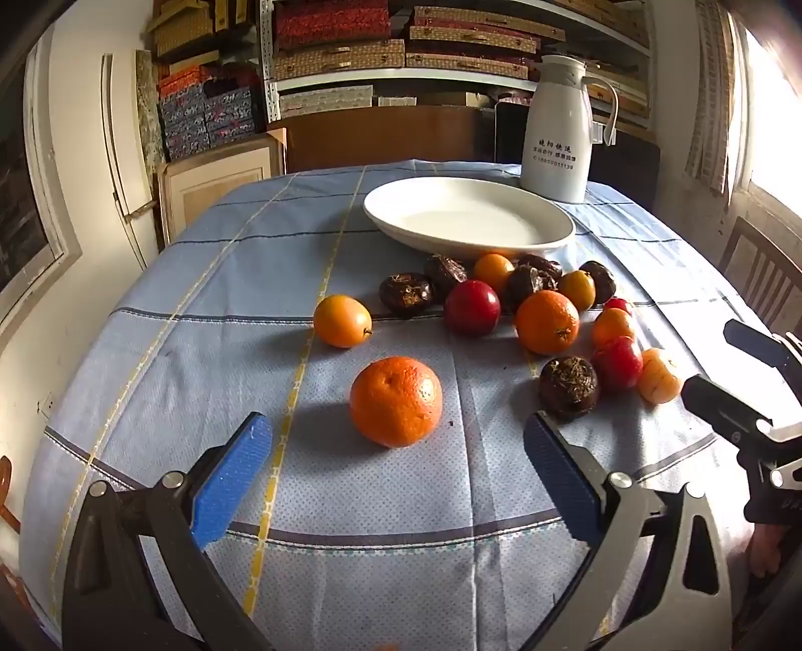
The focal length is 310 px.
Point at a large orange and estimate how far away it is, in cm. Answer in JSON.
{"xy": [396, 396], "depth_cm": 13.8}
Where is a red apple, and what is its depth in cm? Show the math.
Position in the image: (471, 308)
Edges: (444, 308), (500, 308)
Size in pixels = 500 - 444 = 56 px
True size ≈ 4.0 cm
Depth = focal length × true size / size in pixels = 310 × 4.0 / 56 = 22.1 cm
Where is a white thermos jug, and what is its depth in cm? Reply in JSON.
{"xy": [558, 143], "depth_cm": 42.3}
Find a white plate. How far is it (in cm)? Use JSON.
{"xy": [457, 218], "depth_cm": 38.5}
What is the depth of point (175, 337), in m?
0.23
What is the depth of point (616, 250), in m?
0.34
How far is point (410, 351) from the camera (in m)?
0.21
